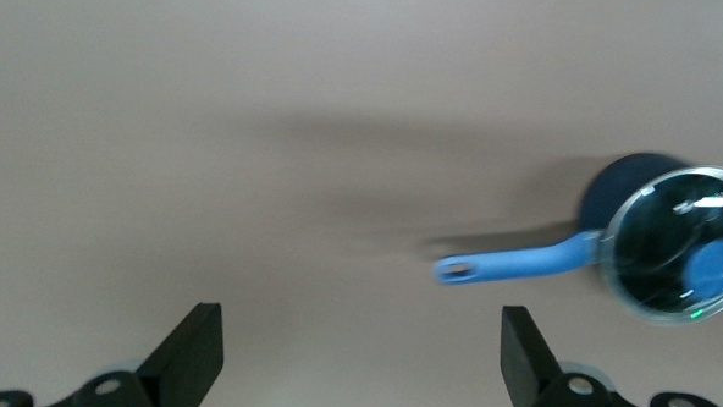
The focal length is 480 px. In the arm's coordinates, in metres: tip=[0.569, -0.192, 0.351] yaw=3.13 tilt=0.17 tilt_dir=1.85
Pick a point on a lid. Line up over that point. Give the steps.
Lid: pixel (684, 245)
Spot straight below the gripper: (367, 111)
Offset right in the picture ≈ 0.306 m
Offset up in the picture ≈ -0.123 m
Picture right, in the arm's axes = (cos(yaw), sin(yaw)) = (cos(3.13), sin(3.13)) = (-1.000, 0.012)
Picture up, in the arm's axes = (-sin(yaw), cos(yaw)) = (-0.012, -1.000)
Move = offset right * picture right + offset up * picture up = 0.306 * (-1.000, 0.012) + (-0.123) * (-0.012, -1.000) = (-0.305, 0.127) m
Goal = tip + move = (0.569, -0.192) + (-0.305, 0.127) = (0.264, -0.065) m
Distance to move = sqrt((-0.305)^2 + 0.127^2) = 0.330 m
Already lined up (within 0.02 m)? 0.330 >= 0.02, so no
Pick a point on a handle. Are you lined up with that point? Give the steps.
Handle: pixel (575, 252)
Spot straight below the gripper: (367, 111)
Offset right in the picture ≈ 0.205 m
Offset up in the picture ≈ -0.134 m
Picture right, in the arm's axes = (cos(yaw), sin(yaw)) = (cos(3.13), sin(3.13)) = (-1.000, 0.012)
Picture up, in the arm's axes = (-sin(yaw), cos(yaw)) = (-0.012, -1.000)
Move = offset right * picture right + offset up * picture up = 0.205 * (-1.000, 0.012) + (-0.134) * (-0.012, -1.000) = (-0.203, 0.136) m
Goal = tip + move = (0.569, -0.192) + (-0.203, 0.136) = (0.366, -0.056) m
Distance to move = sqrt((-0.203)^2 + 0.136^2) = 0.244 m
Lined up (within 0.02 m)? 0.244 >= 0.02, so no
